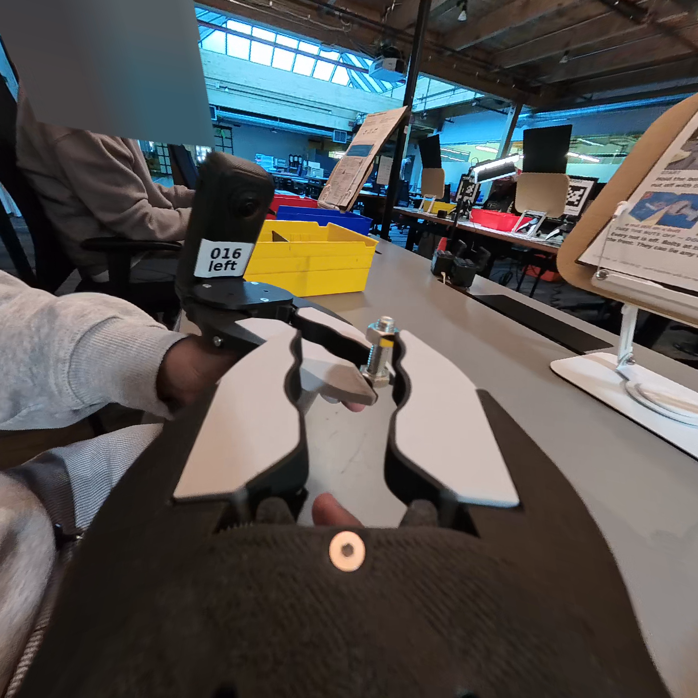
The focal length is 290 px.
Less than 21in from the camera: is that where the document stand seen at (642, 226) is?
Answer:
Yes.
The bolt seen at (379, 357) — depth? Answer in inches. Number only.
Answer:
6.2
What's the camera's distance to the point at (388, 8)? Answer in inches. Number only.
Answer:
174.7
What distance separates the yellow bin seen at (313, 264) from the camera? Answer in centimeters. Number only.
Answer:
52.0
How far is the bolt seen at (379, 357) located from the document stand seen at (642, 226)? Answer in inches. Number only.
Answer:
14.8
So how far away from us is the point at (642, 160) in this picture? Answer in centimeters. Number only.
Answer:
34.3
